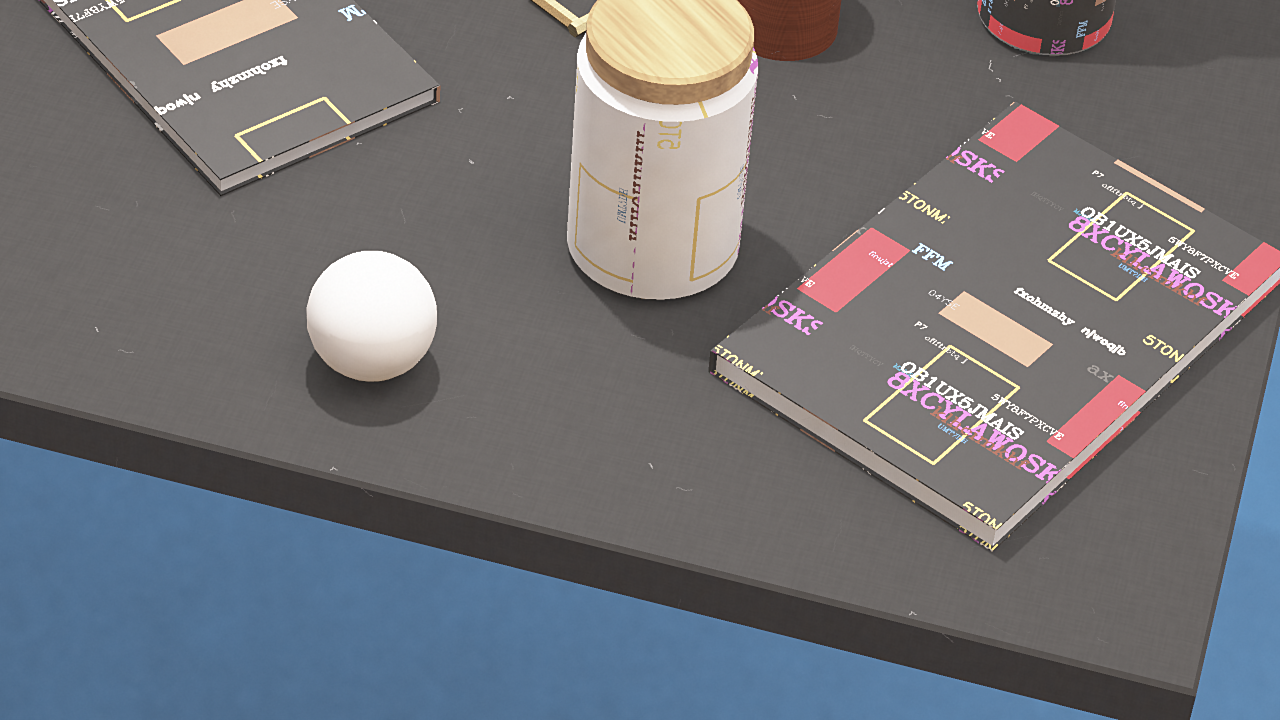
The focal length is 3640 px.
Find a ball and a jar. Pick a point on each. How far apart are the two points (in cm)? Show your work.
Ball: pixel (371, 316), depth ≈ 154.3 cm
Jar: pixel (661, 144), depth ≈ 155.4 cm
Difference in the image plane ≈ 14.3 cm
Depth difference = 155.4 − 154.3 = 1.1 cm
Distance = √(difference in the image plane² + depth difference²) = √(14.3² + 1.1²) = 14.3 cm
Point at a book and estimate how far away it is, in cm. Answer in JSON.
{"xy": [999, 322], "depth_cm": 161.0}
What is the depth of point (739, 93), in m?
1.558
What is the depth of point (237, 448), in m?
1.550
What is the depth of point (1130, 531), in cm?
154.6
